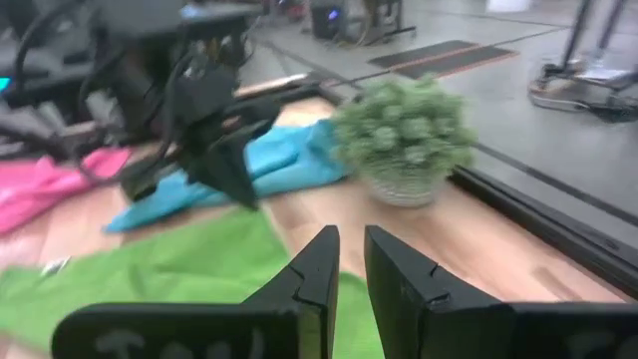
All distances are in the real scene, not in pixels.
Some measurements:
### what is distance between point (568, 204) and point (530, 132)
80.4 centimetres

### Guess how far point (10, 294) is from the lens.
32.8 centimetres

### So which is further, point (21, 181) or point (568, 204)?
point (568, 204)

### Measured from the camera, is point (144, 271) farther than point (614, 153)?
no

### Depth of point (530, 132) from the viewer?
222.7 centimetres

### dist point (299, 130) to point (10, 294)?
40.7 centimetres

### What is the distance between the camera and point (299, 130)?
54.1 centimetres

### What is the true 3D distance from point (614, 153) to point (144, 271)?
254.9 centimetres

